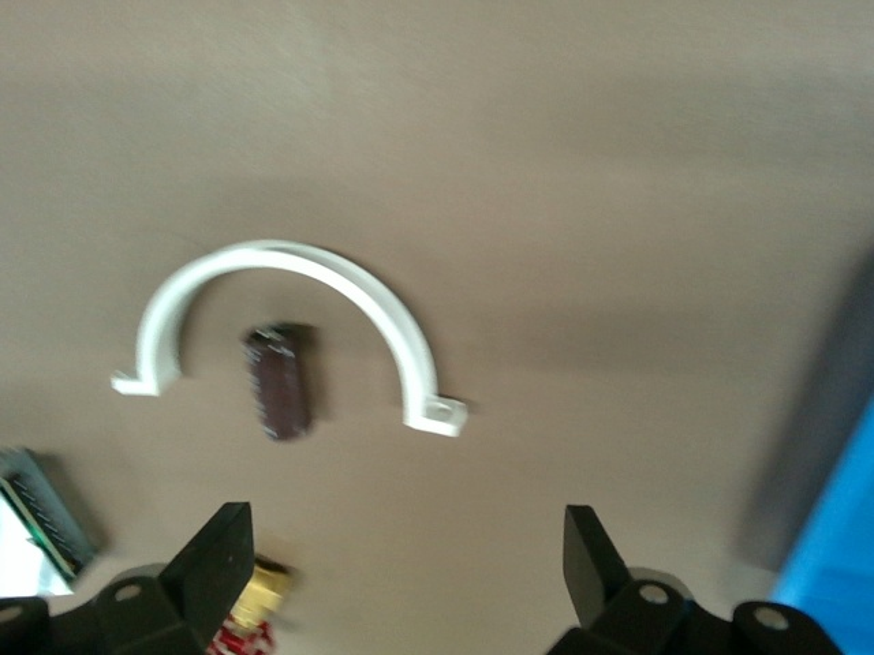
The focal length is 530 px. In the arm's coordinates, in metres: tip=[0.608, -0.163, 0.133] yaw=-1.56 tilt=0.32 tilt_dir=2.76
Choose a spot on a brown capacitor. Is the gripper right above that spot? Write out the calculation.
Brown capacitor: pixel (279, 380)
Where the gripper would land: (452, 353)
Error right in the picture ≈ -0.091 m
Error up in the picture ≈ -0.008 m
Picture right, in the arm's axes = (cos(yaw), sin(yaw)) = (cos(-1.56), sin(-1.56)) = (0.011, -1.000)
Picture up, in the arm's axes = (-sin(yaw), cos(yaw)) = (1.000, 0.011)
Move = error right * picture right + error up * picture up = -0.091 * (0.011, -1.000) + (-0.008) * (1.000, 0.011) = (-0.009, 0.091) m
Target = tip + move = (0.608, -0.163) + (-0.009, 0.091) = (0.599, -0.072) m
Length of the move = sqrt((-0.009)^2 + 0.091^2) = 0.091 m
Lined up (within 0.02 m)? 0.091 >= 0.02, so no
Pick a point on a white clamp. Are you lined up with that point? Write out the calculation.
White clamp: pixel (385, 309)
Where the gripper would land: (452, 353)
Error right in the picture ≈ -0.031 m
Error up in the picture ≈ 0.032 m
Picture right, in the arm's axes = (cos(yaw), sin(yaw)) = (cos(-1.56), sin(-1.56)) = (0.011, -1.000)
Picture up, in the arm's axes = (-sin(yaw), cos(yaw)) = (1.000, 0.011)
Move = error right * picture right + error up * picture up = -0.031 * (0.011, -1.000) + 0.032 * (1.000, 0.011) = (0.032, 0.031) m
Target = tip + move = (0.608, -0.163) + (0.032, 0.031) = (0.640, -0.132) m
Length of the move = sqrt(0.032^2 + 0.031^2) = 0.045 m
Lined up (within 0.02 m)? 0.045 >= 0.02, so no
